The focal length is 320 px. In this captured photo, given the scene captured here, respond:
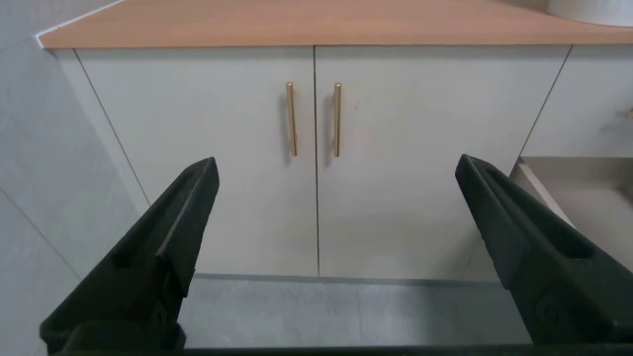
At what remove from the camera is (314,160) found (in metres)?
0.66

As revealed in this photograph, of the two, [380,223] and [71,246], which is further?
[380,223]

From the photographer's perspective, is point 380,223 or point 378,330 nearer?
point 380,223

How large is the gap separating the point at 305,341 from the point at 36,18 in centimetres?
91.6

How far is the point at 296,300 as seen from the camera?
3.247ft

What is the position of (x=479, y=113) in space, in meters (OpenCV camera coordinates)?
(0.288, -0.121, 0.583)

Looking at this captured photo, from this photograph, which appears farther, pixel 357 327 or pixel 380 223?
pixel 357 327

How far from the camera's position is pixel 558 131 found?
23.75 inches

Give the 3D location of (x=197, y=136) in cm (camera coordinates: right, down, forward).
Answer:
(-24.1, -8.5, 63.3)

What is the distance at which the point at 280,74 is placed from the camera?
1.784ft

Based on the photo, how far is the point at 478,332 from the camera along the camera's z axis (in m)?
0.92

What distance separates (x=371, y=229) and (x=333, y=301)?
1.042 ft

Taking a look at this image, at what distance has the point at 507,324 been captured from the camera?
0.93 m

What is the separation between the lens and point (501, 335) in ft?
2.97

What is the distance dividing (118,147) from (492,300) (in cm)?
108.4

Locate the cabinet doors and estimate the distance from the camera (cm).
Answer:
(316,149), 64.7 cm

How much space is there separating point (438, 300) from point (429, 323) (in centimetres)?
8.2

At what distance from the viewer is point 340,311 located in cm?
96.4
